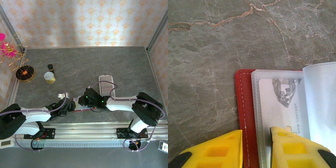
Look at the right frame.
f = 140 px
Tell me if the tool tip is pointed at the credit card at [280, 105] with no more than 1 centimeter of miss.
Nope.
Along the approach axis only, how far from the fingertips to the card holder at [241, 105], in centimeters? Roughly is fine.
1 centimeter ahead.
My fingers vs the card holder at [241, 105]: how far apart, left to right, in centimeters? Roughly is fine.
For the card holder at [241, 105]: 1 centimeter to the left.
